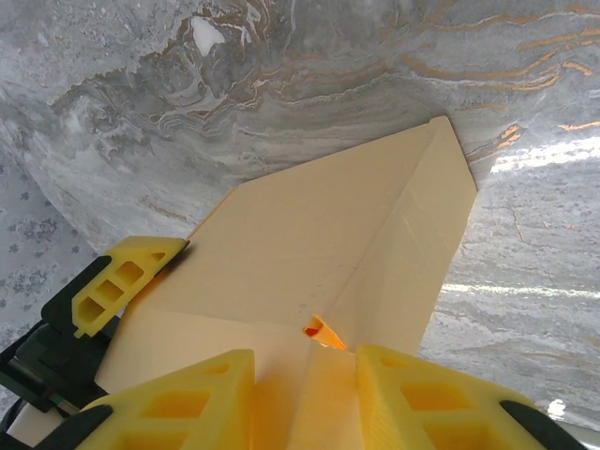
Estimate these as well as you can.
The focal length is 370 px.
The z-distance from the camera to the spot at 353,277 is 0.103 metres.
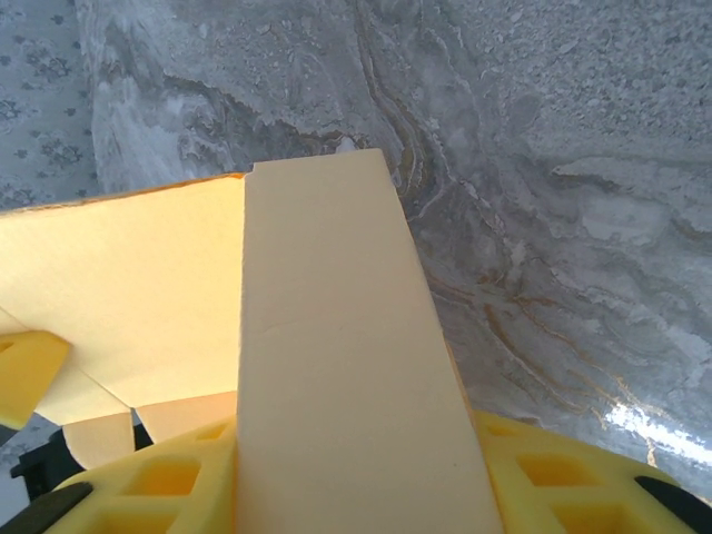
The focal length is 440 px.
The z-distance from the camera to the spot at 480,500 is 0.063 metres.
